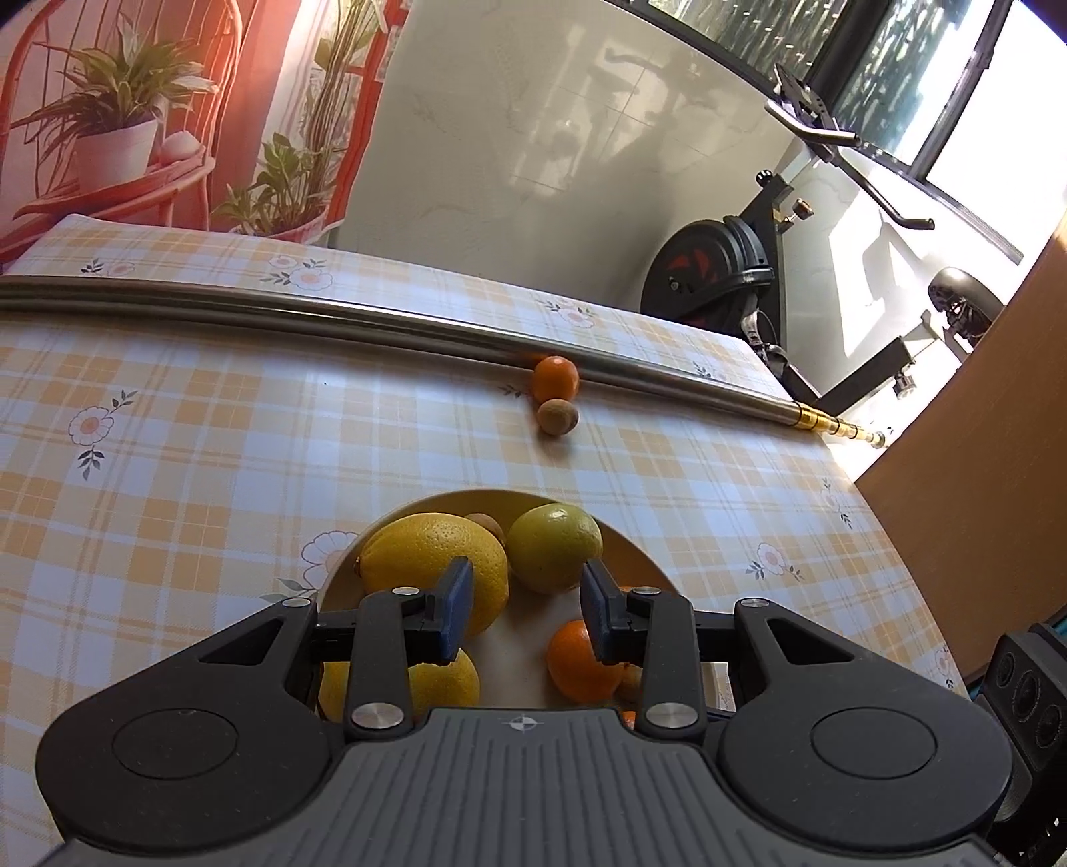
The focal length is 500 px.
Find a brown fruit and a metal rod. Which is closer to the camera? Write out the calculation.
Brown fruit: at (557, 417), depth: about 34.3 cm
Metal rod: at (727, 399), depth: about 46.6 cm
Compare the depths: 34.3 < 46.6
Answer: brown fruit
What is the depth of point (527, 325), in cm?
45.3
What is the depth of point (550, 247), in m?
1.478
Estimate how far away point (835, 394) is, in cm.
87.7
